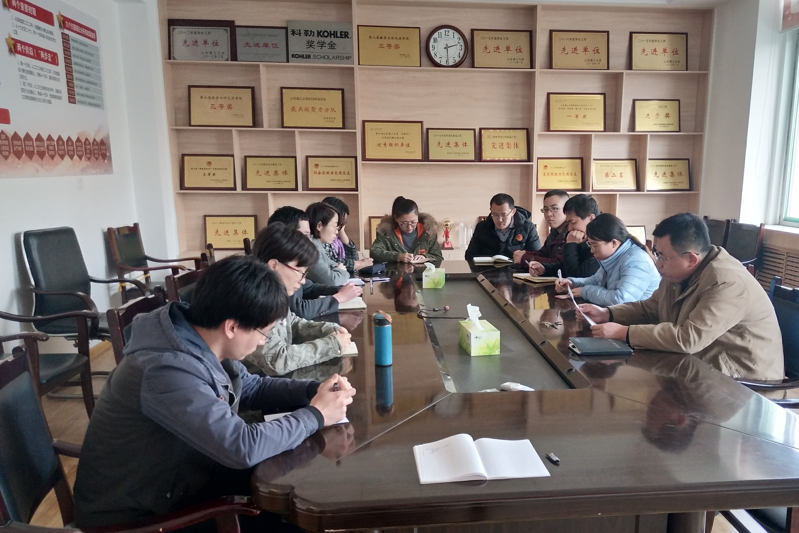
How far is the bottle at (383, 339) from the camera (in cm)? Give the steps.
Edge pixels: (382, 313), (383, 365)
Actual size ≈ 18.5 cm
Size in the image = √((383 - 382)² + (365 - 313)²) = 52 px
Focal length ≈ 700 px
Depth = focal length · actual size / size in the image = 700 · 18.5 / 52 = 249.0 cm
